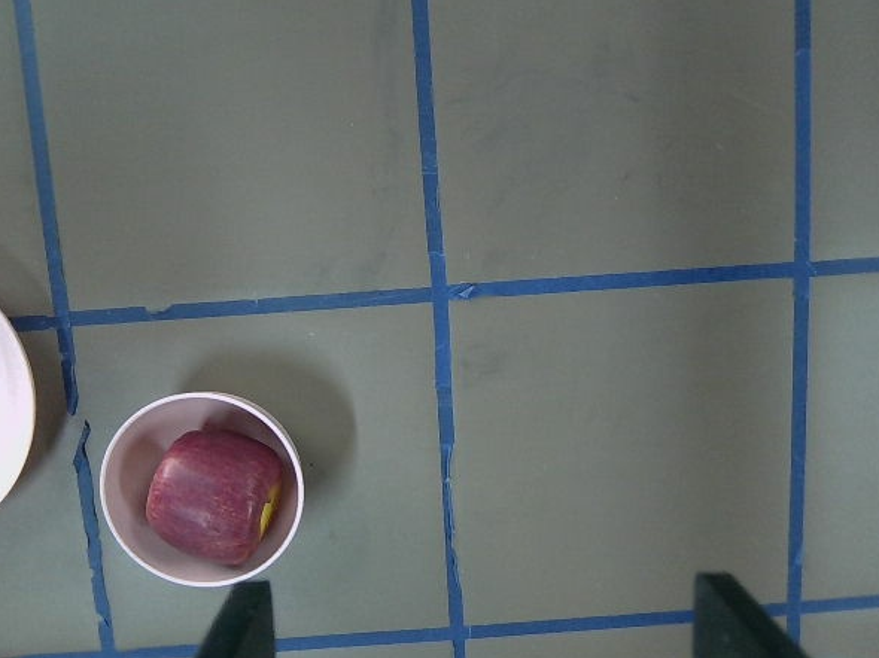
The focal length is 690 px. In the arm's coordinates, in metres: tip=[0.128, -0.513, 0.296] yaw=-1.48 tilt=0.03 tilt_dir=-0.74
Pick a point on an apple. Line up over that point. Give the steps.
Apple: pixel (216, 496)
Where the gripper would land: (440, 394)
Gap right in the image ≈ -0.129 m
Gap up in the image ≈ -0.045 m
Image right, in the arm's axes = (cos(yaw), sin(yaw)) = (cos(-1.48), sin(-1.48)) = (0.091, -0.996)
Image up, in the arm's axes = (-sin(yaw), cos(yaw)) = (0.996, 0.091)
Move = gap right × image right + gap up × image up = -0.129 × (0.091, -0.996) + (-0.045) × (0.996, 0.091) = (-0.057, 0.124) m
Target = tip + move = (0.128, -0.513) + (-0.057, 0.124) = (0.071, -0.389) m
Distance to move = √((-0.057)² + 0.124²) = 0.136 m
Lined up before moving (within 0.02 m)? 0.136 ≥ 0.02, so no
